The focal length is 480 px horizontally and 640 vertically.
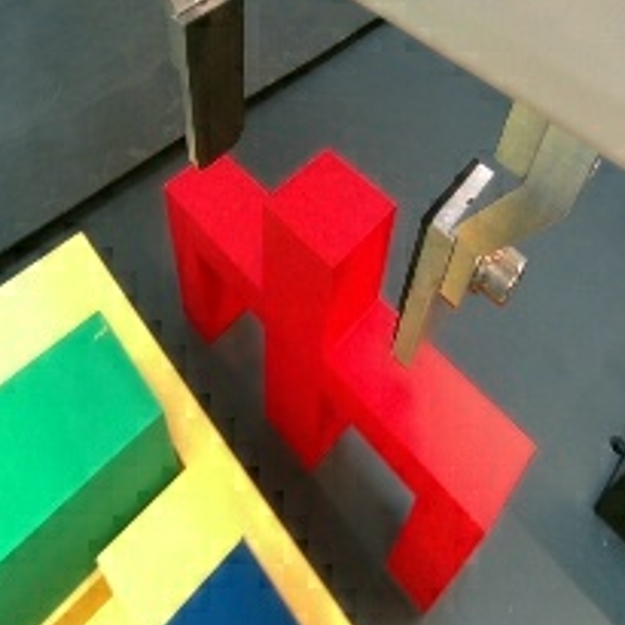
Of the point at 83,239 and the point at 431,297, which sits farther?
the point at 83,239

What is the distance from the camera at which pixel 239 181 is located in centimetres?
20.4

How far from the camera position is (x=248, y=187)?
8.00 inches

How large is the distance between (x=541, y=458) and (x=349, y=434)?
0.089 meters

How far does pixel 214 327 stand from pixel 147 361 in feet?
0.231

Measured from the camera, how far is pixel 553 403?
0.243 m

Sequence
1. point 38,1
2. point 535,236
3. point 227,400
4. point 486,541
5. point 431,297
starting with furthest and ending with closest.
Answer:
1. point 535,236
2. point 38,1
3. point 227,400
4. point 486,541
5. point 431,297

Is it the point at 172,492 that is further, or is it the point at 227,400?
the point at 227,400

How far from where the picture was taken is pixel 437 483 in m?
0.144

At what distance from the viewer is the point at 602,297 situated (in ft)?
0.919

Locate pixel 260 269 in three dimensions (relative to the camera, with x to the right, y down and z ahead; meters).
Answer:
(-0.020, -0.012, 0.181)

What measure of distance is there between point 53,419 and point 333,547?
120mm

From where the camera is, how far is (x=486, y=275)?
0.367 feet

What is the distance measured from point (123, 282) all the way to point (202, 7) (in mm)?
160

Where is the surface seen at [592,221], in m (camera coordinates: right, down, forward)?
(0.175, -0.043, 0.312)

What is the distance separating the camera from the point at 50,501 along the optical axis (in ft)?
0.385

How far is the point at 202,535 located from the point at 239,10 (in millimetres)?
116

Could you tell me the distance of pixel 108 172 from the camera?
28.4 cm

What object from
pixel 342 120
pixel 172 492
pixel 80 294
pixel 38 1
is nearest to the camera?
pixel 172 492

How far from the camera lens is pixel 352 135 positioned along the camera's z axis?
0.339 meters

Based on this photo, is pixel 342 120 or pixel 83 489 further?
pixel 342 120

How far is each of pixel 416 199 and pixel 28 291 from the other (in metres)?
0.225

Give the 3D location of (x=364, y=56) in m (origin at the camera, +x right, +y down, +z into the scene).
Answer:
(0.041, -0.155, 0.392)
